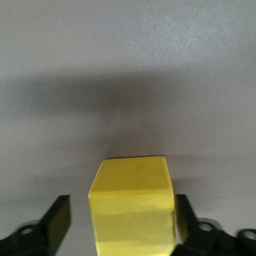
Q: Give the horizontal offset in the image from the fingertips to the yellow block at x=132, y=210.
A: Right: 0.008 m
